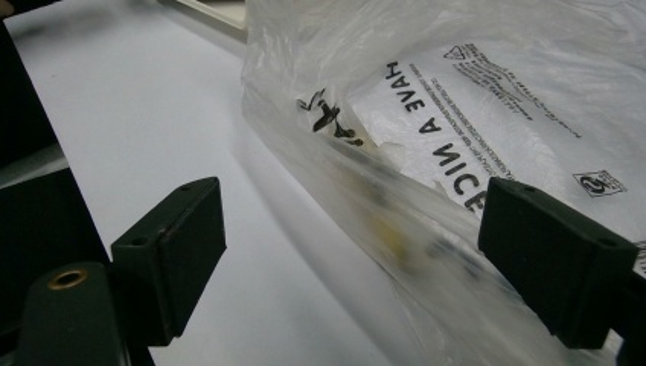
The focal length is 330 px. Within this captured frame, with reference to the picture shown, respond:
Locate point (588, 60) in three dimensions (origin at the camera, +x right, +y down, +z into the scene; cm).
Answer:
(19.3, -8.9, 23.8)

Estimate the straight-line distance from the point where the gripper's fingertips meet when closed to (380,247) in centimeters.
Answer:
5.9

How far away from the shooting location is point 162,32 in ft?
1.144

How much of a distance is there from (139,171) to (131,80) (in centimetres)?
12.4

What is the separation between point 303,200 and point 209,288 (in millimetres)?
67

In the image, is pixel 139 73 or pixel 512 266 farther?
pixel 139 73

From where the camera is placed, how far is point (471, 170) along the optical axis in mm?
188

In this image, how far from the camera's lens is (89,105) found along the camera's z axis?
0.276m

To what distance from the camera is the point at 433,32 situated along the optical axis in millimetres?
261

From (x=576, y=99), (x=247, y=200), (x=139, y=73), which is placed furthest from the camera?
(x=139, y=73)

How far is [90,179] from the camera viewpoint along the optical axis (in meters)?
0.219

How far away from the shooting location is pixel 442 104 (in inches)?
8.86

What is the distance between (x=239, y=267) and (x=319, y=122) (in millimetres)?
90

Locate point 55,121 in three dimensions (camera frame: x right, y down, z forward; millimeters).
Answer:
(-216, -50, 266)

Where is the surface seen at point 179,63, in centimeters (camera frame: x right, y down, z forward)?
(-13.2, -11.0, 30.4)

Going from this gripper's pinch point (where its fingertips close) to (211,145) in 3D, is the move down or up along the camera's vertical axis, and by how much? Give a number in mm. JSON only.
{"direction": "up", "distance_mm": 32}

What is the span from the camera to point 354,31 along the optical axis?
0.779 feet

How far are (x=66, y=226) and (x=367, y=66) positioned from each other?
11.63 inches

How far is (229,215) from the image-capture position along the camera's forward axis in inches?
7.42

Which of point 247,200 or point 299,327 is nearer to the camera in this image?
point 299,327

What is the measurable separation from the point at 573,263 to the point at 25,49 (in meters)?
0.497

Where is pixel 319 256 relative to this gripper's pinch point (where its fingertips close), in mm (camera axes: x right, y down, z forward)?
(-10, 31, 55)

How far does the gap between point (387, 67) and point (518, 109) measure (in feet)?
0.315

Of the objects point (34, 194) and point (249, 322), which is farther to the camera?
point (34, 194)

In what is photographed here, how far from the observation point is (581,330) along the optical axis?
69mm

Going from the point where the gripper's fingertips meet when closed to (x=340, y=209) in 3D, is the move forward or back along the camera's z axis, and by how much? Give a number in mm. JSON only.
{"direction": "forward", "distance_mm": 67}

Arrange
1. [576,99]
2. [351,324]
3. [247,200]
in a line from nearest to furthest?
[351,324]
[247,200]
[576,99]
